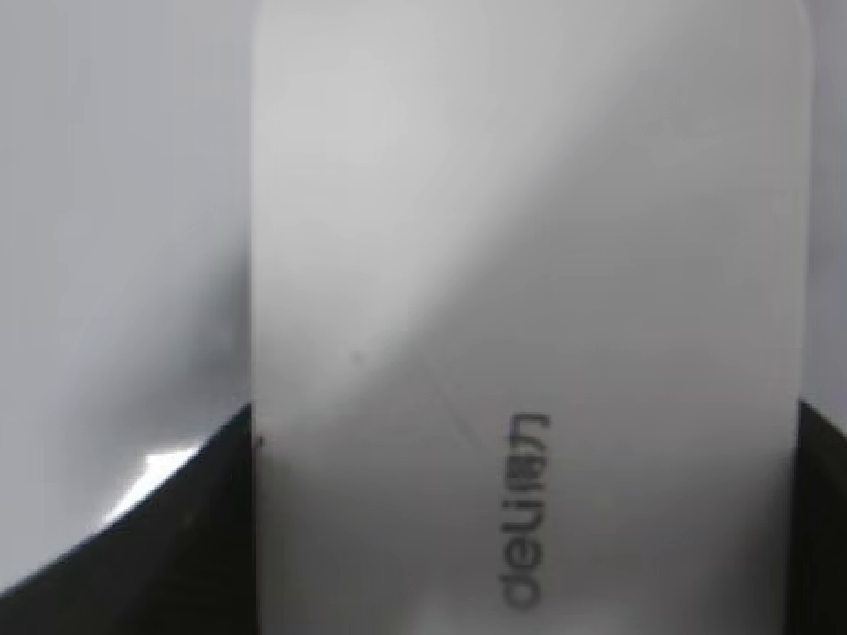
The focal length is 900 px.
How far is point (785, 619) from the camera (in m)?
0.105
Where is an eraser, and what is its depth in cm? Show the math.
Location: (525, 284)
Opposite edges: (253, 322), (804, 322)
Span in the image = 804 − 253 = 551 px
True span ≈ 6.4 cm
Distance = focal length × true span ÷ span in the image = 900 × 6.4 ÷ 551 = 10.5 cm
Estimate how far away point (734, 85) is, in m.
0.102
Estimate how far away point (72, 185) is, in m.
0.131
